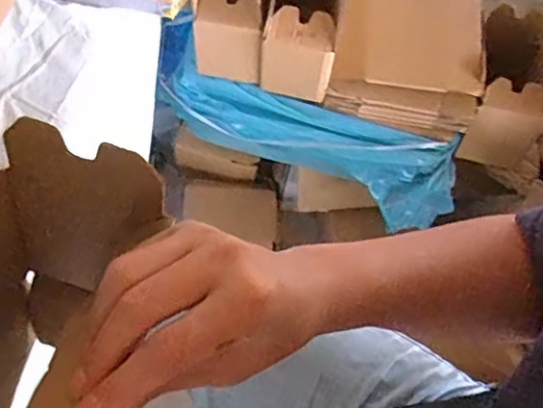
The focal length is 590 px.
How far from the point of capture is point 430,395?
1.745ft

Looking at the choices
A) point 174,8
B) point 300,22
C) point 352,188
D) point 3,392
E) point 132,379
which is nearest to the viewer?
point 132,379

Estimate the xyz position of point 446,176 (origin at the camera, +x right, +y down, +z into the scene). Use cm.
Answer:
(26.9, -4.2, 94.3)

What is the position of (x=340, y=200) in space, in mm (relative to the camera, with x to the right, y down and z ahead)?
(125, -6, 1110)

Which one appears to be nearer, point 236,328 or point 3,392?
point 236,328

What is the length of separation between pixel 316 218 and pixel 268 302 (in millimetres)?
890

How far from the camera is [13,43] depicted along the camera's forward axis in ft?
1.84

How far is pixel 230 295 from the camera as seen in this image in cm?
23.8

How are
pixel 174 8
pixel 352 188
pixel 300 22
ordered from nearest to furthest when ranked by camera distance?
pixel 174 8
pixel 300 22
pixel 352 188

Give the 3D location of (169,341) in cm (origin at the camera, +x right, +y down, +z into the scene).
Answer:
(-4.1, 5.5, 23.3)

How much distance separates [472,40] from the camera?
86.6 cm

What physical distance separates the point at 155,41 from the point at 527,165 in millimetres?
571

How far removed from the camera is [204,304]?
23.5 cm

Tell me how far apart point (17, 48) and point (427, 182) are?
2.102 ft

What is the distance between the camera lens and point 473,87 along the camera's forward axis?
0.84 m

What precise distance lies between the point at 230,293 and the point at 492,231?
0.687ft

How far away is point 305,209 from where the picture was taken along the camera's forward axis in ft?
3.69

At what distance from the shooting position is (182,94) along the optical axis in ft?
3.03

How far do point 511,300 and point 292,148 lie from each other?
1.951 ft

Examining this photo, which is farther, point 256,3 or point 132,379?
point 256,3

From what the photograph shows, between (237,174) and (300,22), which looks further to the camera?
(237,174)

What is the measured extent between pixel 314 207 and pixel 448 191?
259mm

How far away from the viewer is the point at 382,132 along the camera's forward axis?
34.77 inches
